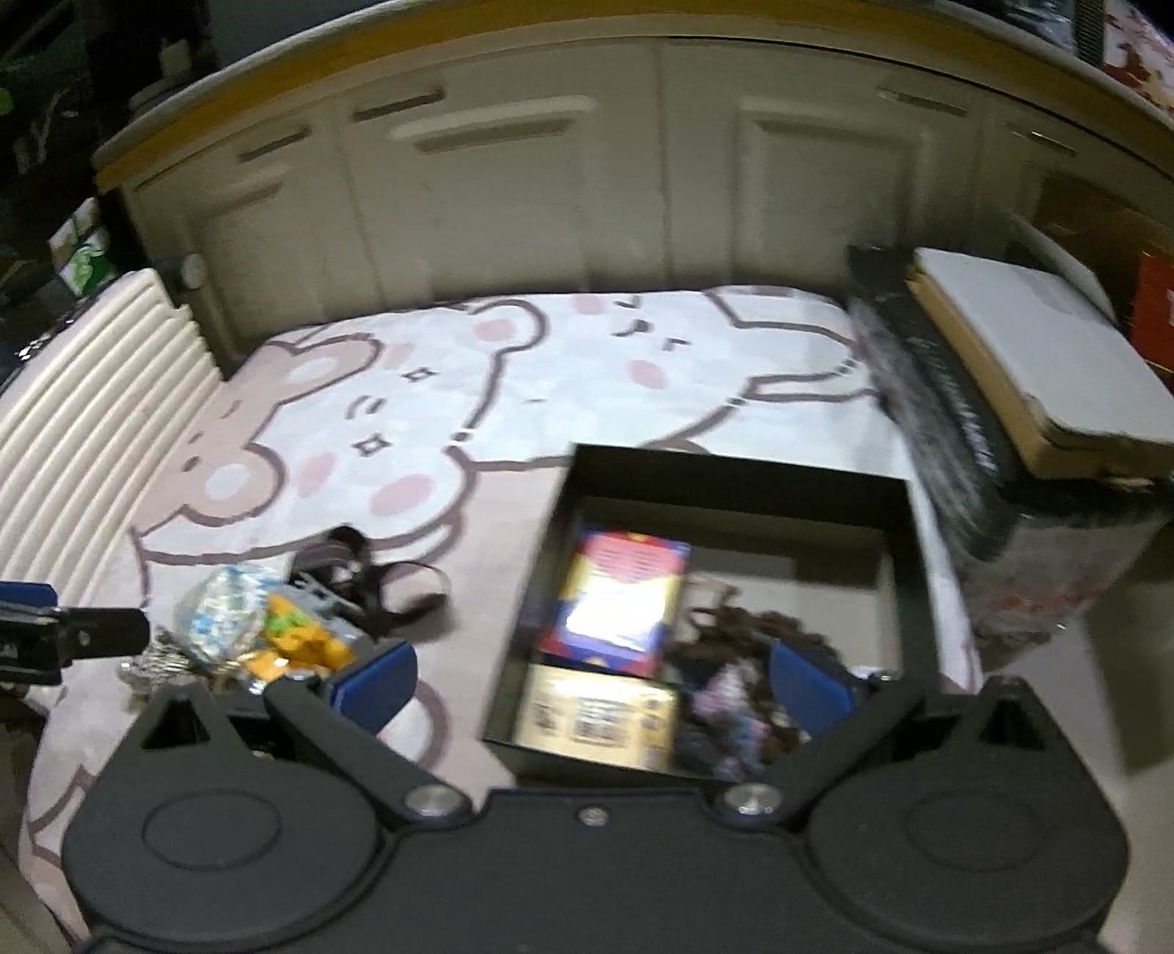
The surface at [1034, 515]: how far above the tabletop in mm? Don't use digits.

Fifty-three millimetres

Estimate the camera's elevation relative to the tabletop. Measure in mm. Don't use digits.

Two hundred seventy-eight millimetres

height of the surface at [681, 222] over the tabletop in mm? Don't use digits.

Seventy-six millimetres

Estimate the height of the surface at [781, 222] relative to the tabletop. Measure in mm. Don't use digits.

Eighty-one millimetres

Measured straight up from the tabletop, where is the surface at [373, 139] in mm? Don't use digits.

Two hundred fourteen millimetres

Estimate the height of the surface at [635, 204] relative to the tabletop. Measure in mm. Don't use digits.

Ninety-eight millimetres

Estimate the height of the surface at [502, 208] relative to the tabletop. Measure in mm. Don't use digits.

One hundred four millimetres

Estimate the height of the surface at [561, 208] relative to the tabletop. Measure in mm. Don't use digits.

Ninety-seven millimetres

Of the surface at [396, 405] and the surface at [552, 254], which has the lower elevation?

The surface at [396, 405]

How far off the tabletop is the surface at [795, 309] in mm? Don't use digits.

Zero millimetres

